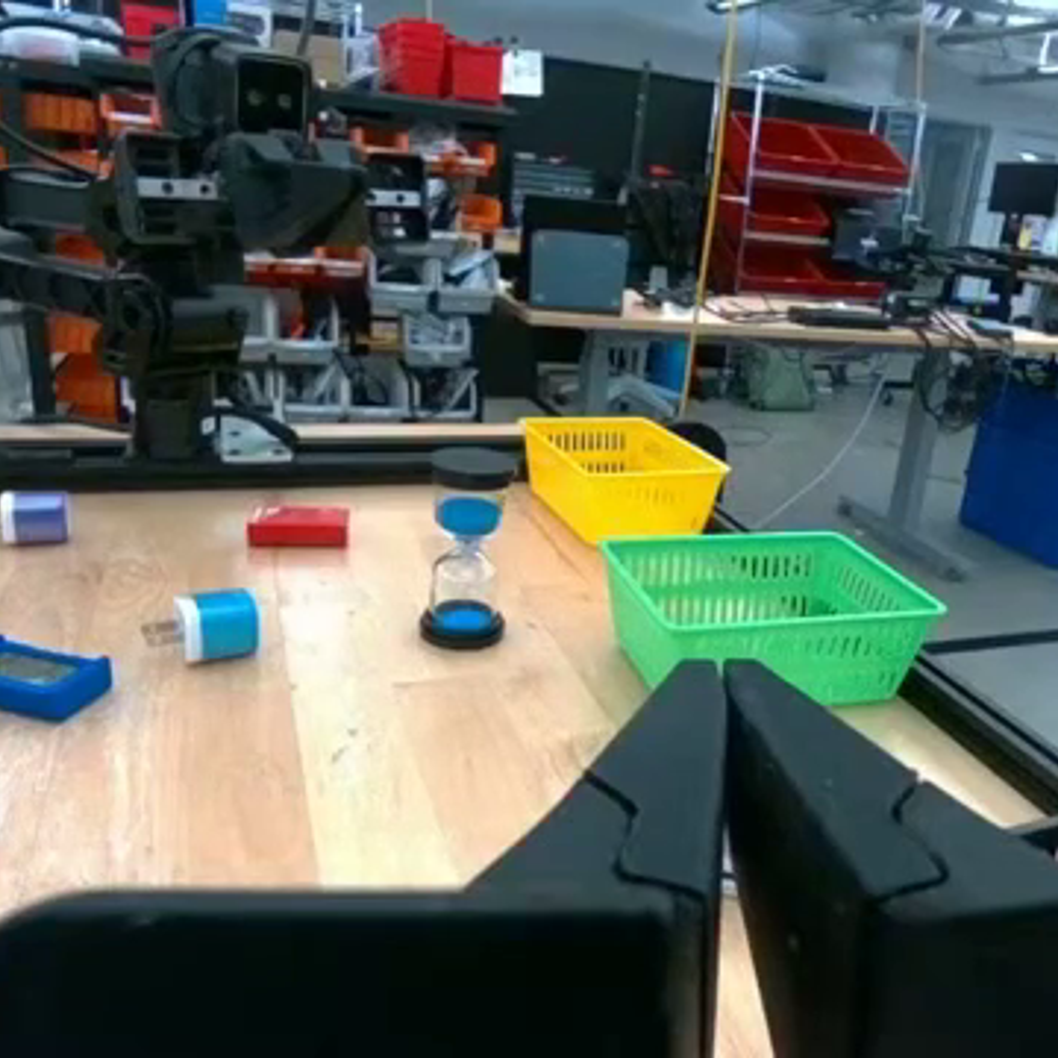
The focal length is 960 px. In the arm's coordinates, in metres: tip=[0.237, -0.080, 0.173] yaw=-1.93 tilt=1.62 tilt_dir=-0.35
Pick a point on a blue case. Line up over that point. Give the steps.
Blue case: at (54, 700)
Where the gripper would land: below the picture
Offset right in the picture ≈ -0.241 m
Offset up in the picture ≈ 0.262 m
Picture right, in the arm's axes = (cos(yaw), sin(yaw)) = (cos(-1.93), sin(-1.93)) = (-0.352, -0.936)
Picture up, in the arm's axes = (-sin(yaw), cos(yaw)) = (0.936, -0.352)
Move = offset right * picture right + offset up * picture up = -0.241 * (-0.352, -0.936) + 0.262 * (0.936, -0.352) = (0.330, 0.133) m
Target = tip + move = (0.237, -0.080) + (0.330, 0.133) = (0.567, 0.053) m
Length of the move = sqrt(0.330^2 + 0.133^2) = 0.356 m
Lined up already (within 0.02 m)? 0.356 >= 0.02, so no
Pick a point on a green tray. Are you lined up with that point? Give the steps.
Green tray: at (818, 630)
Where the gripper would land: below the picture
Offset right in the picture ≈ 0.091 m
Offset up in the picture ≈ 0.316 m
Picture right, in the arm's axes = (cos(yaw), sin(yaw)) = (cos(-1.93), sin(-1.93)) = (-0.352, -0.936)
Picture up, in the arm's axes = (-sin(yaw), cos(yaw)) = (0.936, -0.352)
Move = offset right * picture right + offset up * picture up = 0.091 * (-0.352, -0.936) + 0.316 * (0.936, -0.352) = (0.264, -0.196) m
Target = tip + move = (0.237, -0.080) + (0.264, -0.196) = (0.501, -0.276) m
Length of the move = sqrt(0.264^2 + (-0.196)^2) = 0.329 m
Lined up (within 0.02 m)? 0.329 >= 0.02, so no
